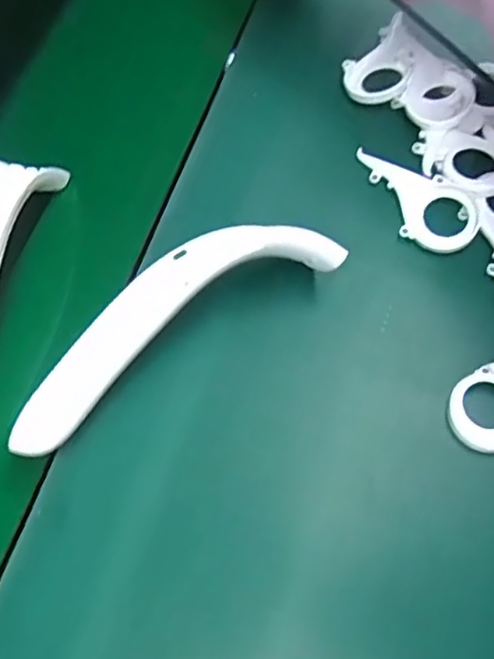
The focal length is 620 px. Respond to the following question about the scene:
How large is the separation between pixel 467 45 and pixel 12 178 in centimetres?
30.1

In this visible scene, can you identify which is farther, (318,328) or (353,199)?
(353,199)

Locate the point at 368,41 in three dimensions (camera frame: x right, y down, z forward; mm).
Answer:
(93, -213, 470)

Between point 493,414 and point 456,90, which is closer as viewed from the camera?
point 493,414

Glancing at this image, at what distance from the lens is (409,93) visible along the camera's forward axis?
1.385 feet

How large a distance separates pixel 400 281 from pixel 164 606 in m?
0.267

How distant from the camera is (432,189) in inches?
15.44

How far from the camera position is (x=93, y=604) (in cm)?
40.3

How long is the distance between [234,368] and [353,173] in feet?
0.507

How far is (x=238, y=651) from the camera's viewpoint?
0.414m

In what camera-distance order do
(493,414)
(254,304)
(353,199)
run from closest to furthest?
(493,414), (254,304), (353,199)

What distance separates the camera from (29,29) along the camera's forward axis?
0.854 metres

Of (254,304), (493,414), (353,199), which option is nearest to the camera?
(493,414)

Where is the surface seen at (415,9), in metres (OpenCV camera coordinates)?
(0.113, -0.209, 0.412)

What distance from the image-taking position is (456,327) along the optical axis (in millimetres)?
364

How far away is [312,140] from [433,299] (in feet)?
0.474

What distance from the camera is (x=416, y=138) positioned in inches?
16.21

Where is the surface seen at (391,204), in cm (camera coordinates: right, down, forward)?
(9.5, -7.9, 39.8)

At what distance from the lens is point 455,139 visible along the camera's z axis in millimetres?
404

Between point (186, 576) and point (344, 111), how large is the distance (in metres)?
0.338

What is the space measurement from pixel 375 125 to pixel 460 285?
129mm

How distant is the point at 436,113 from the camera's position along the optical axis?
0.418m

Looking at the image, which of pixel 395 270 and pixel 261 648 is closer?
pixel 395 270
